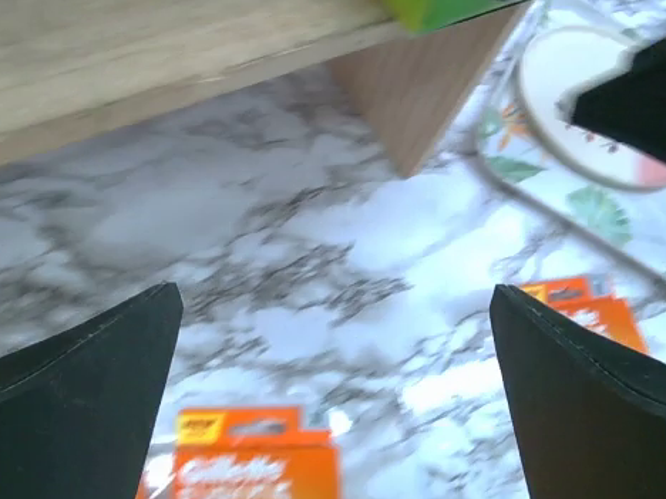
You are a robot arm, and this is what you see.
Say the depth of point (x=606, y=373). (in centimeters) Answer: 8.6cm
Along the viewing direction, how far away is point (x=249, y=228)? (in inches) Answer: 16.9in
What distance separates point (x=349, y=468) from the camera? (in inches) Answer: 14.8in
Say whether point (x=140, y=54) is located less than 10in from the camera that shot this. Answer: Yes
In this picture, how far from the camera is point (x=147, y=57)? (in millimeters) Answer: 212mm
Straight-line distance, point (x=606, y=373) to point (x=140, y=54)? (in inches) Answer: 7.7in
